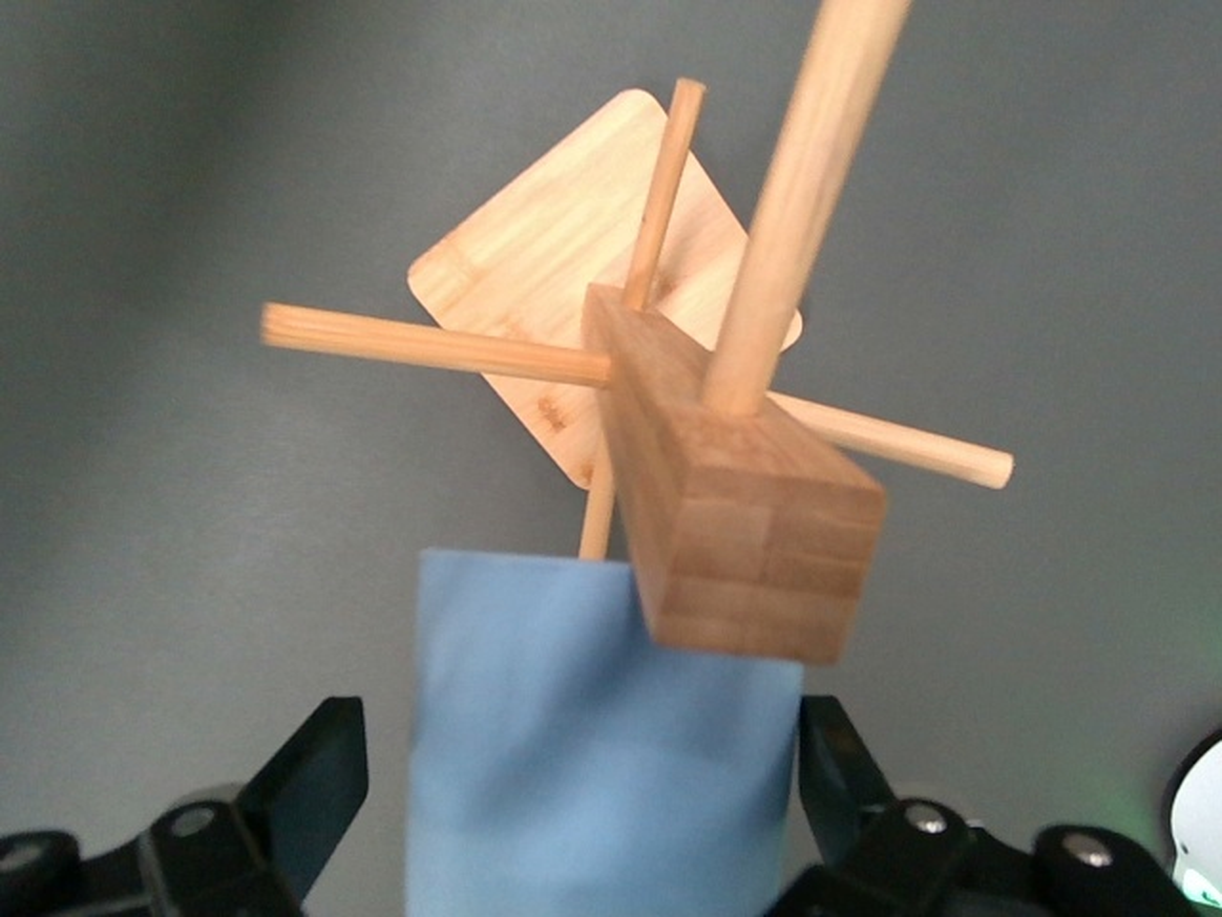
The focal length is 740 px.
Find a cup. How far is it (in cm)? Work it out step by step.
Position in the image: (592, 746)
Endpoints: (412, 732), (794, 750)
Span in the image = √((794 − 412)² + (750 − 732)²) = 382 px
Real span ≈ 7.4 cm
Distance = focal length × real span ÷ span in the image = 740 × 7.4 ÷ 382 = 14.3 cm
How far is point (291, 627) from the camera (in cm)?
46.1
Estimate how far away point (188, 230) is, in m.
0.390
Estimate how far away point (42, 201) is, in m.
0.382
